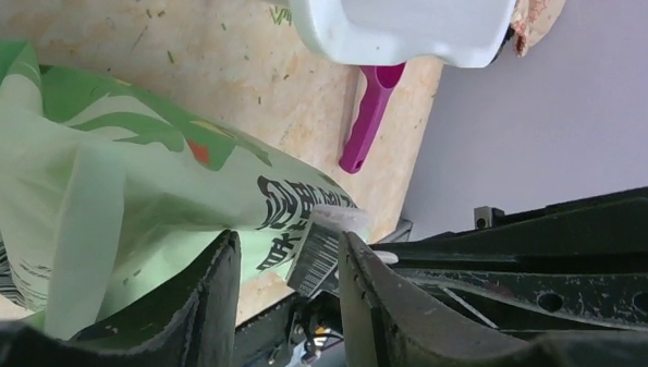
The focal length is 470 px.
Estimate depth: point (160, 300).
3.5 in
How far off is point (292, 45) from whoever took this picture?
16.2 in
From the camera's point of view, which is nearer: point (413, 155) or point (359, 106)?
point (359, 106)
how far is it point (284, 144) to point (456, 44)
7.6 in
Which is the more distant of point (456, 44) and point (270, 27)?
point (270, 27)
